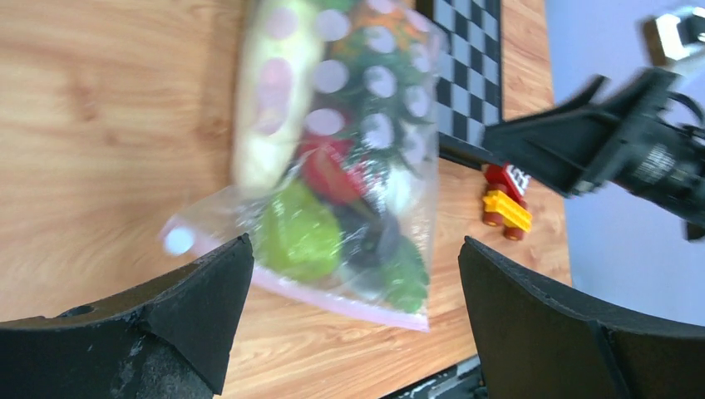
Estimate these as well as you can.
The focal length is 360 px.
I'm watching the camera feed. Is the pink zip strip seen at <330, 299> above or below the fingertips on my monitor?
below
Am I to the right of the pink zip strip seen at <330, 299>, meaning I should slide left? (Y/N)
Y
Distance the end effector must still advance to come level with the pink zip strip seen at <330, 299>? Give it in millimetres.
43
